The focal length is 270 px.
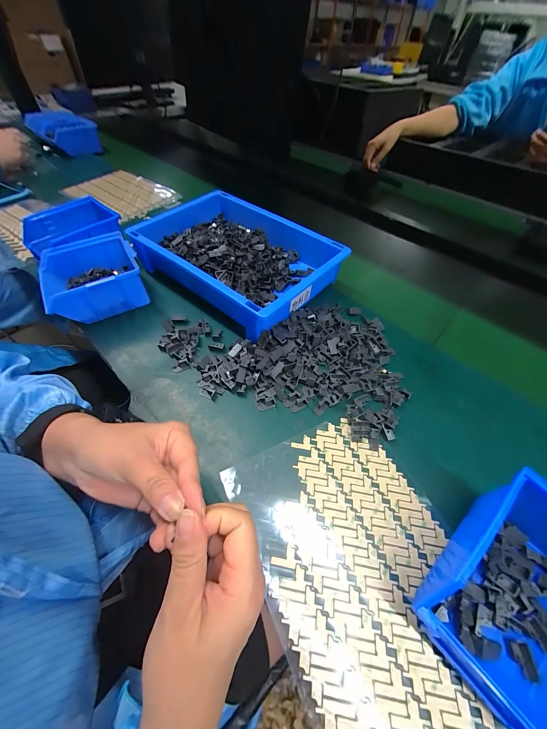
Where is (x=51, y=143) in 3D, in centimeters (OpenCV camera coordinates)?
(-57.4, -57.2, 69.0)

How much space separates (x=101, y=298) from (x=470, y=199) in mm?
860

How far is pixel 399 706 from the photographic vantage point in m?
0.189

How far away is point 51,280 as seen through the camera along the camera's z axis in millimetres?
404

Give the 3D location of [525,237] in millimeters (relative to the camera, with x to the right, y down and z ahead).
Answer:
(530, -267, 560)

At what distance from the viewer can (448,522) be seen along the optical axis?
26.0 cm

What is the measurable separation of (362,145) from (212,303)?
74.5 centimetres

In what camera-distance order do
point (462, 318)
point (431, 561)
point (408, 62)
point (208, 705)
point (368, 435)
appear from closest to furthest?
point (208, 705) → point (431, 561) → point (368, 435) → point (462, 318) → point (408, 62)

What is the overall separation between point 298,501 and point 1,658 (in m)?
0.217

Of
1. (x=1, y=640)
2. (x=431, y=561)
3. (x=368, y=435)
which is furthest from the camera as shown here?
(x=368, y=435)

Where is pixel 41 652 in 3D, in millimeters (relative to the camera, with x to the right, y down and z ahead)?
(-142, 176, 163)

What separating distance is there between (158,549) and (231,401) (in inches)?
7.22

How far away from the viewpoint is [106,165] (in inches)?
26.64

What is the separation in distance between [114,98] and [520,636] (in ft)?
4.956

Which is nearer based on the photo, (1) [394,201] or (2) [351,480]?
(2) [351,480]

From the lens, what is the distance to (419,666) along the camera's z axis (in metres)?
0.203

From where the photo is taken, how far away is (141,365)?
0.360m

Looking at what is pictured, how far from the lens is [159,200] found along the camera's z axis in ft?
1.926

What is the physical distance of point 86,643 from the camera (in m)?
0.182

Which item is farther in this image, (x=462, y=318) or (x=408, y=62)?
(x=408, y=62)

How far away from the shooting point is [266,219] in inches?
18.40

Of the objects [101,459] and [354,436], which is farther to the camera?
[354,436]

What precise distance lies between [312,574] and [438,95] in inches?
87.78
